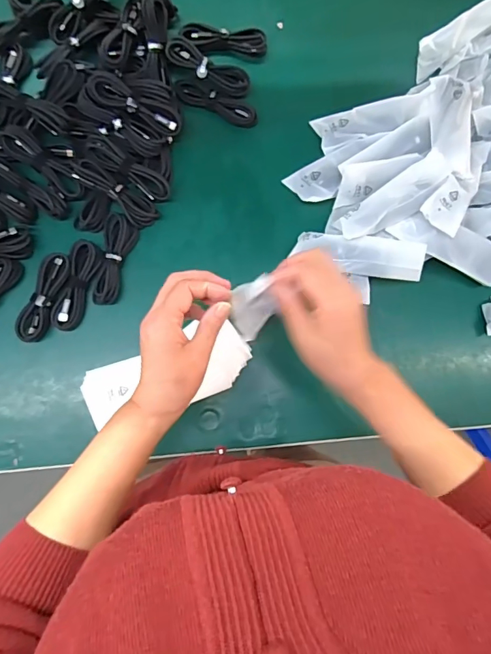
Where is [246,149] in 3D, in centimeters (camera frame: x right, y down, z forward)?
(0.1, -23.5, 58.0)

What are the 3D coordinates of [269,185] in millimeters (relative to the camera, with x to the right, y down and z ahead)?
(31, -186, 575)

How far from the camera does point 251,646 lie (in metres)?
0.176

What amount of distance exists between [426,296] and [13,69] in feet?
1.983

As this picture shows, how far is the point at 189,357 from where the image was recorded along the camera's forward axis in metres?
0.363

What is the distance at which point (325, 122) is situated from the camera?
1.887 feet

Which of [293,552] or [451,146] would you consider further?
[451,146]

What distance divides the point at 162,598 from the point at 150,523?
0.042 m

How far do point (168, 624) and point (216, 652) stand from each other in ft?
0.078

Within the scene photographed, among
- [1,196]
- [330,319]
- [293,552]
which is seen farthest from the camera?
[1,196]

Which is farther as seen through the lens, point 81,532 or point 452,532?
point 81,532

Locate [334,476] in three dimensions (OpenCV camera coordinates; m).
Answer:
(0.050, 0.084, 0.248)

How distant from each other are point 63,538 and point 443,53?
2.266 ft

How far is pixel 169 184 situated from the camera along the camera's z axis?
0.557 m

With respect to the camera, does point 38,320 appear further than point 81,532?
Yes

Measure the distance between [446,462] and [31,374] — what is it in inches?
18.13

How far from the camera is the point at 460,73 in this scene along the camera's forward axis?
576 millimetres

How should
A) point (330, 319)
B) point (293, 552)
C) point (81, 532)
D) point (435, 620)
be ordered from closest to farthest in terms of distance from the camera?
point (435, 620)
point (293, 552)
point (81, 532)
point (330, 319)

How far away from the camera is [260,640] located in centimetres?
17.9

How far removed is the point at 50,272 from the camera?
526 millimetres

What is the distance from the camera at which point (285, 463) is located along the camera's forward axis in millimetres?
392

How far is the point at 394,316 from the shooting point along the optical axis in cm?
55.1

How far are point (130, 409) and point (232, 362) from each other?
18.8 cm
